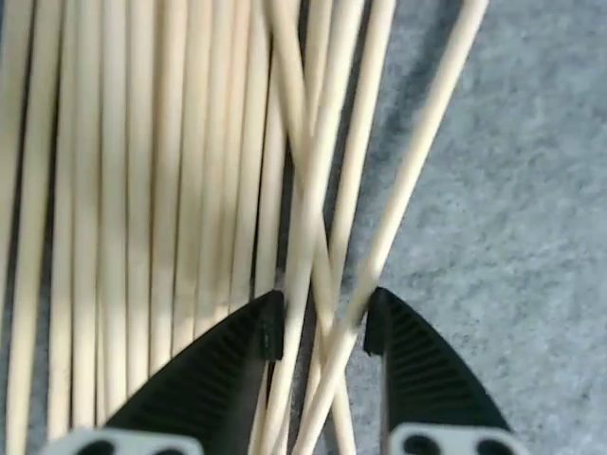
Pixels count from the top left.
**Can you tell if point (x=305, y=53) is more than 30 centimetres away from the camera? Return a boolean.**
false

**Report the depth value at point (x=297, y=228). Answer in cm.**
12.8

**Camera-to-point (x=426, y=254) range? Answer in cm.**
13.9

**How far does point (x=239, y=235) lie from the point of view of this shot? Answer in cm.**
13.1

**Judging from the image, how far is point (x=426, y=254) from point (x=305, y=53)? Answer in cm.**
7.2

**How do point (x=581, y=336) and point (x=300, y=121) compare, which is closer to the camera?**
point (x=300, y=121)

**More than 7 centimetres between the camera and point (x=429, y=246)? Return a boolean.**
true

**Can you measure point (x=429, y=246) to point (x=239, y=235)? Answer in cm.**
6.1

